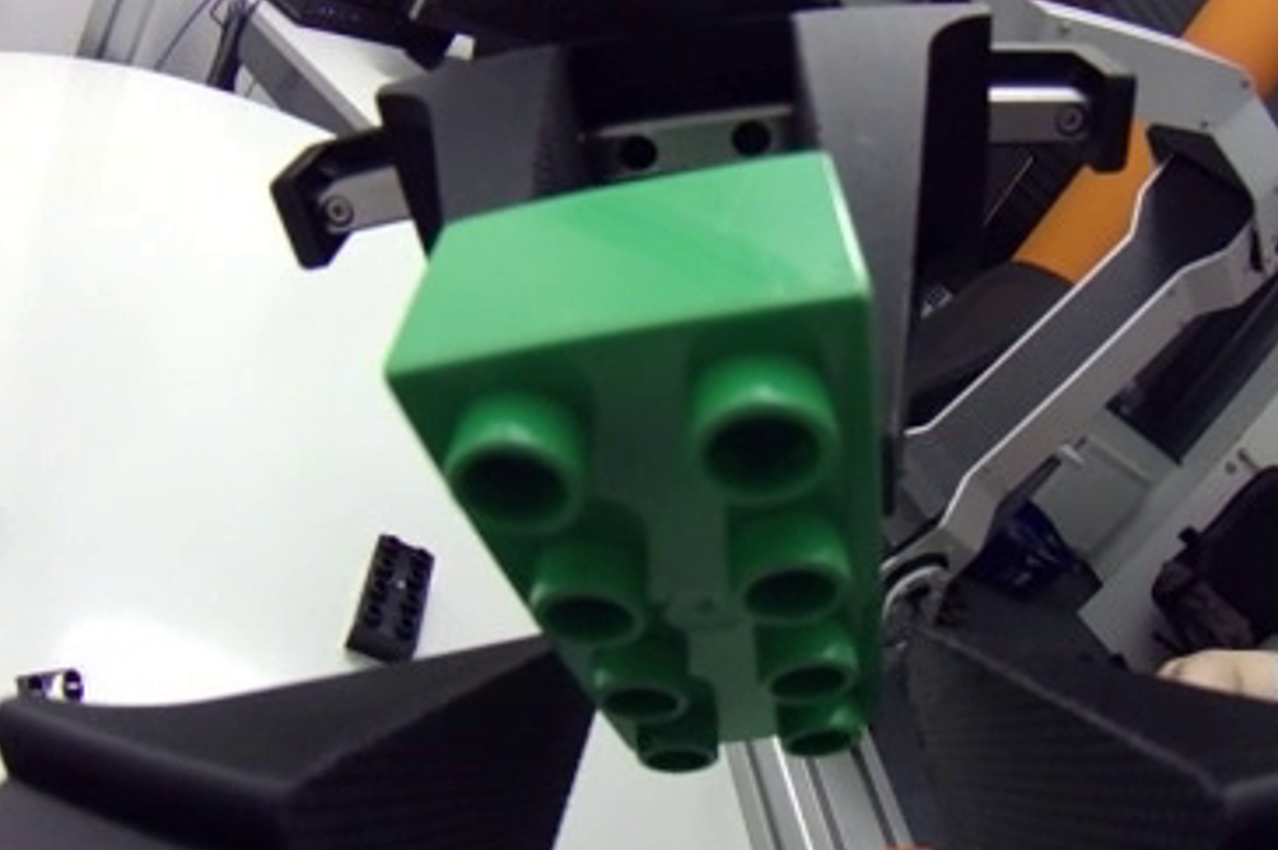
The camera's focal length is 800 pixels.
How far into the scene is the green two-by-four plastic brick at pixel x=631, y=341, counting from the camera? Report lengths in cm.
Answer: 4.7cm.
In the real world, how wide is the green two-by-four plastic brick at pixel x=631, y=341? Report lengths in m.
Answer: 0.028m.
